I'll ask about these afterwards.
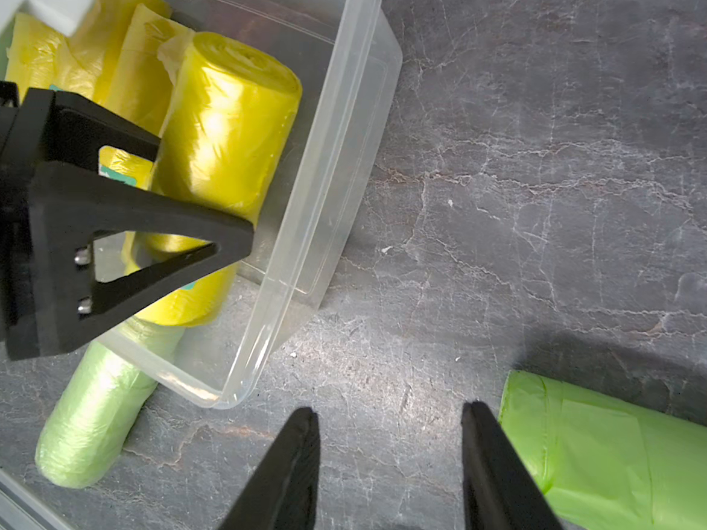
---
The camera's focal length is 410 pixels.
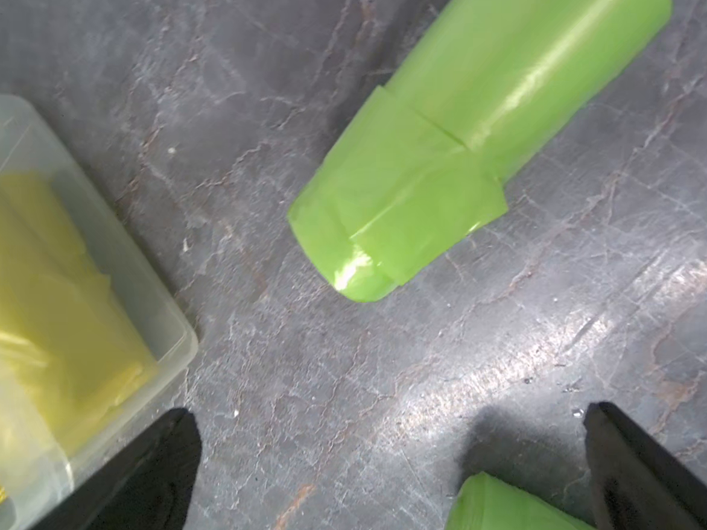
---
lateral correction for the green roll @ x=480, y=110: right
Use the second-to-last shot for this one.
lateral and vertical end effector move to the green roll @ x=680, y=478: right 4.8 inches and down 3.3 inches
